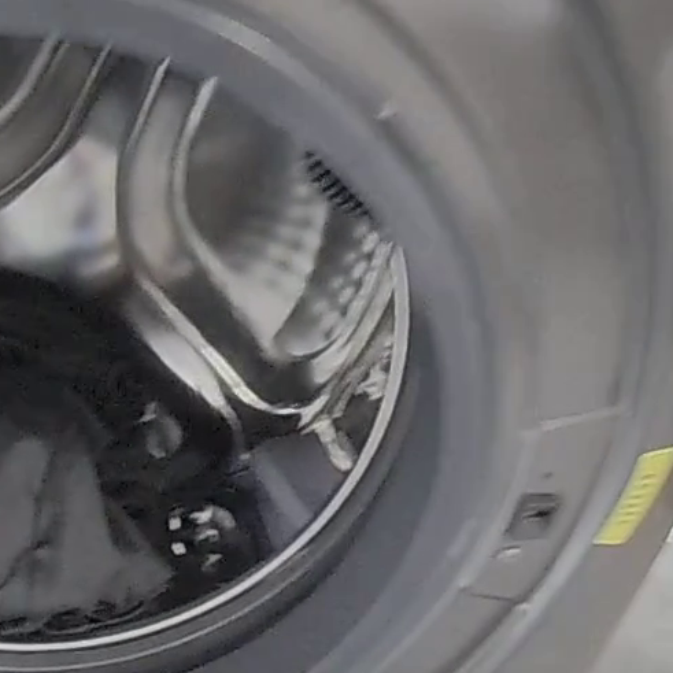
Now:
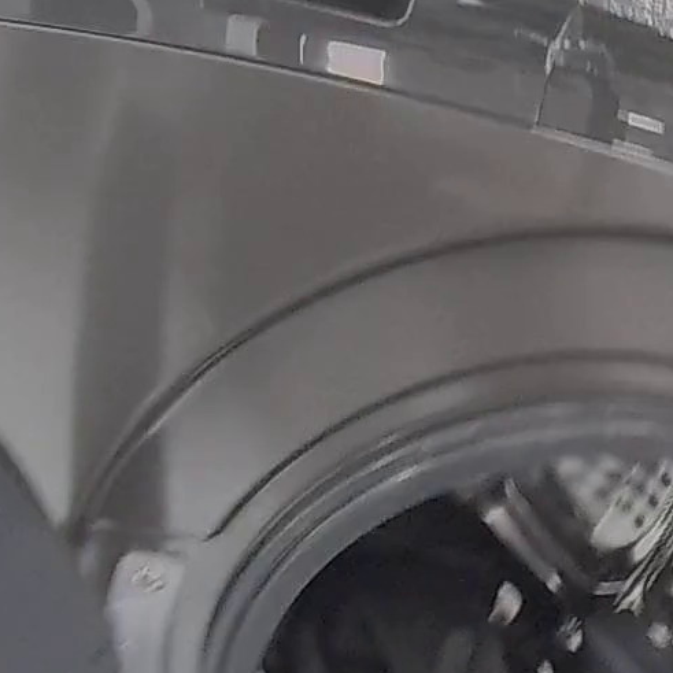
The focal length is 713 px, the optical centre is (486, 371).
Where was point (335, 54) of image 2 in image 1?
out of view
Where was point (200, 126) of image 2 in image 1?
out of view
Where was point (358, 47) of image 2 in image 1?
out of view
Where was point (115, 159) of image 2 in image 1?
out of view
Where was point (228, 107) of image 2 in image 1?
out of view
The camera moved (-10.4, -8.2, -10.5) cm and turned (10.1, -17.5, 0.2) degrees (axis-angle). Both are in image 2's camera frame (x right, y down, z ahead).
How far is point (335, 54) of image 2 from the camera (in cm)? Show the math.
Same point in image 1: out of view, so can't triangulate
Depth ~ 19.5 cm
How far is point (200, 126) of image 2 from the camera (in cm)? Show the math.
Same point in image 1: out of view, so can't triangulate
Depth ~ 19.5 cm
